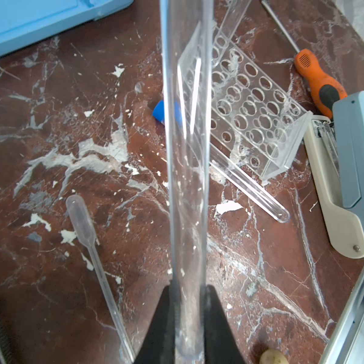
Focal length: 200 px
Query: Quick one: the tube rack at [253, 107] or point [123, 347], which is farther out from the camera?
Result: The tube rack at [253, 107], by depth.
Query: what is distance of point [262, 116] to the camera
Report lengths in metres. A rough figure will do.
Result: Approximately 0.23 m.
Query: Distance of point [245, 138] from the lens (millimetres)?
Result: It's about 213 mm away.
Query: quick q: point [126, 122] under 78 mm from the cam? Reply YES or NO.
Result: NO
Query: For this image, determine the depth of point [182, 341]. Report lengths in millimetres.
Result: Around 87 mm.
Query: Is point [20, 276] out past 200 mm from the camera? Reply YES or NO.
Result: NO
